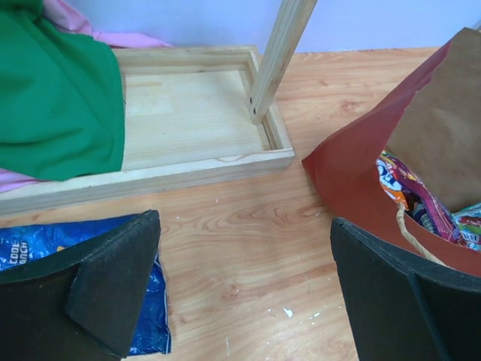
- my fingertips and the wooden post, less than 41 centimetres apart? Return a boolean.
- true
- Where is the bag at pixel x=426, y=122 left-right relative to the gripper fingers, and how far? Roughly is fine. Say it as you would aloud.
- twenty-five centimetres right
